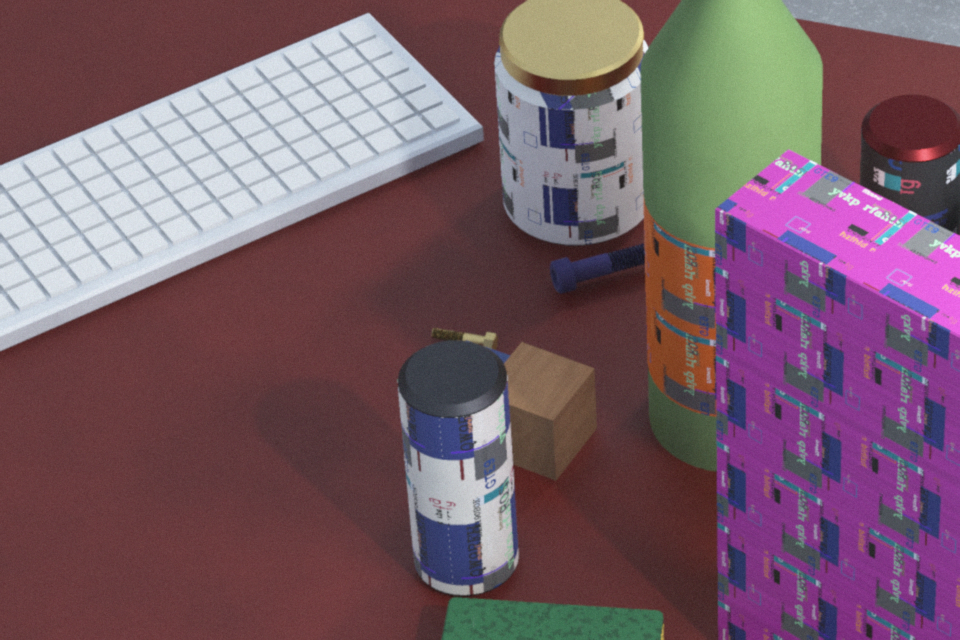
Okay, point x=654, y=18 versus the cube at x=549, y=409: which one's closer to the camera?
The cube at x=549, y=409.
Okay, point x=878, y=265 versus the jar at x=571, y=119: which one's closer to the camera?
Point x=878, y=265.
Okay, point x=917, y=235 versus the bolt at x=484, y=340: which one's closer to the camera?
Point x=917, y=235.
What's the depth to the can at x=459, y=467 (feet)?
~5.6 ft.
